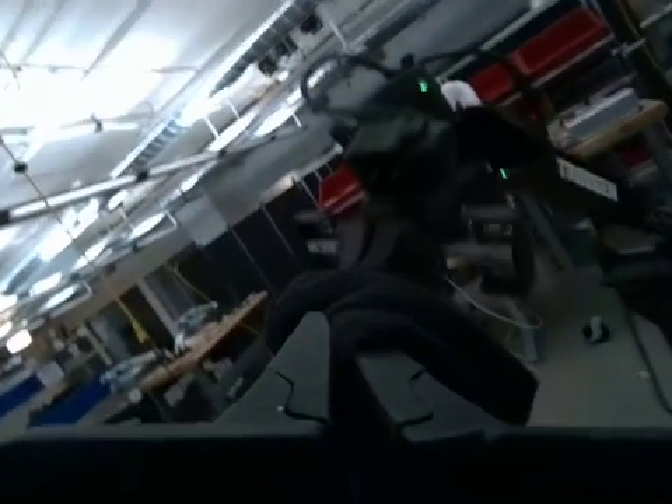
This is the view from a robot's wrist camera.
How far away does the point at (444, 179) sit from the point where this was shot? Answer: 31.4cm
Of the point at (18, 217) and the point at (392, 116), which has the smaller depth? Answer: the point at (392, 116)
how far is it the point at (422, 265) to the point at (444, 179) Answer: 6.4cm
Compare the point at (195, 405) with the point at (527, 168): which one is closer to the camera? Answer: the point at (527, 168)
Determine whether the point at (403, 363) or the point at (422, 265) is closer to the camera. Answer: the point at (403, 363)
